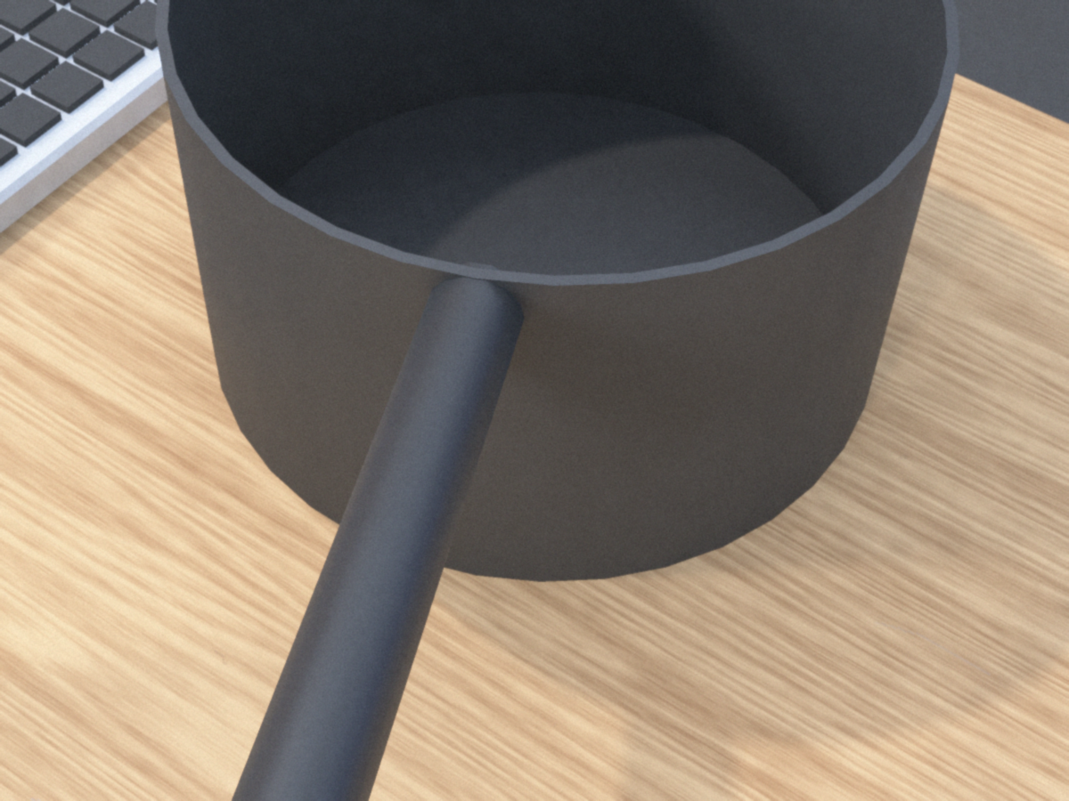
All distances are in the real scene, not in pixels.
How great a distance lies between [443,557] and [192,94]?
20.0 cm

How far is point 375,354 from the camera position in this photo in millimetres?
468

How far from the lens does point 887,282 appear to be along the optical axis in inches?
19.84

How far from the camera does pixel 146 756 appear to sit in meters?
0.487

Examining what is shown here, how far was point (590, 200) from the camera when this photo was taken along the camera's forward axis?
61.3 cm

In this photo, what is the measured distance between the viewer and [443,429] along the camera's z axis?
39.7 centimetres

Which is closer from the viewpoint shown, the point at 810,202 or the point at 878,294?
the point at 878,294

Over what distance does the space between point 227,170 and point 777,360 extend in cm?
13.7

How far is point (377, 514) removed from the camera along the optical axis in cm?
37.5

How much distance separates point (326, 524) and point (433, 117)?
0.531ft

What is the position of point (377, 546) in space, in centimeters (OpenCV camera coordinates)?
(-2.9, 2.7, 36.8)

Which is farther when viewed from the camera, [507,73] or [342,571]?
[507,73]

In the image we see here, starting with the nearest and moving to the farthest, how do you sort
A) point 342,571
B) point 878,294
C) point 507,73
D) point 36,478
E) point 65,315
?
point 342,571 → point 878,294 → point 36,478 → point 65,315 → point 507,73

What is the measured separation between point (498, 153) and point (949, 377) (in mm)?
157

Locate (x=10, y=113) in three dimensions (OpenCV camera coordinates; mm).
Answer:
(-161, -88, 613)

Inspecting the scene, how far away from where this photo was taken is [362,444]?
49.9cm

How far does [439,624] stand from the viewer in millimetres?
515

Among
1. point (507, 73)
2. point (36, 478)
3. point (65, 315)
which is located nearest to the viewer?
point (36, 478)

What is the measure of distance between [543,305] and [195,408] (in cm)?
15.6

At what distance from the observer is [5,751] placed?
0.487 m

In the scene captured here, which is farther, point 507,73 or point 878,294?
point 507,73

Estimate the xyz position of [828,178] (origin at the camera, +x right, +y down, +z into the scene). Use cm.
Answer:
(8.9, -6.7, 60.1)

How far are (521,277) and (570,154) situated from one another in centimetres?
19.7
